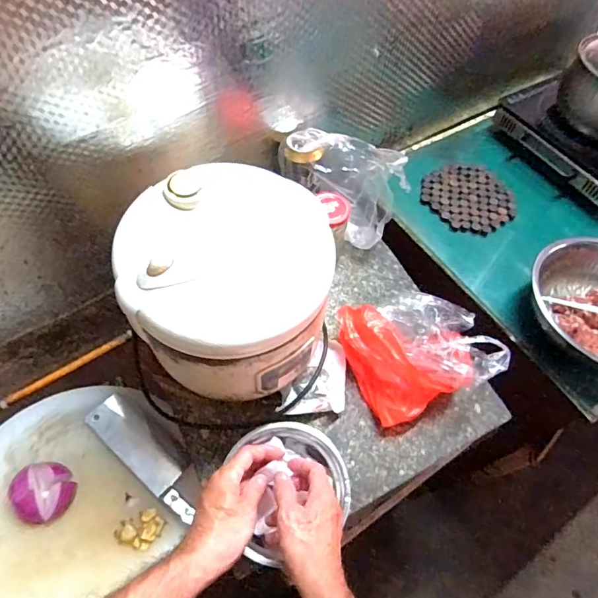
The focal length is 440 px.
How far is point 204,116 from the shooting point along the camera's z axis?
595 millimetres

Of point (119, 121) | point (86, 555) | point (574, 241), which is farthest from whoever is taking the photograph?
point (574, 241)

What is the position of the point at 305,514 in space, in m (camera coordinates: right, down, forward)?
(0.007, 0.216, 0.445)

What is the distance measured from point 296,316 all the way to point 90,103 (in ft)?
1.082

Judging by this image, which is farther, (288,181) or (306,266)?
(288,181)

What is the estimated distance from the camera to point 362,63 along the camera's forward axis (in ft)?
2.312

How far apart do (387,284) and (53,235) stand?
51.8 cm

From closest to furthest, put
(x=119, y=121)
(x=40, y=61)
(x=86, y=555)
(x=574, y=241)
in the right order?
(x=40, y=61) < (x=119, y=121) < (x=86, y=555) < (x=574, y=241)

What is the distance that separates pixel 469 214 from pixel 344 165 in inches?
12.05

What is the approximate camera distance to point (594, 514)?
139.6 cm

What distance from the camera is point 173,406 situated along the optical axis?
0.644m

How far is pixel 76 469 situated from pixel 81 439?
4.3 centimetres

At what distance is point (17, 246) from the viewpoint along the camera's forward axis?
57.1cm

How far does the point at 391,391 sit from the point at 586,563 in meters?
1.155

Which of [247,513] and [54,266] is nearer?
[247,513]

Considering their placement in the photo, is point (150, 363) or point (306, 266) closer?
point (306, 266)

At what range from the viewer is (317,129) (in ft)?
2.403

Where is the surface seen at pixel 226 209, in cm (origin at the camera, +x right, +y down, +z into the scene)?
(-8.7, -10.7, 52.9)

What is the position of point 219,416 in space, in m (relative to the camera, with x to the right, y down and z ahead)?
(-0.114, 0.168, 0.638)

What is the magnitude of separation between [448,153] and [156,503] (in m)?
0.872

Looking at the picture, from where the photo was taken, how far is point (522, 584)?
4.023 ft

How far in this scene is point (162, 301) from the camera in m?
0.468

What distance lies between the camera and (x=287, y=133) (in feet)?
2.350
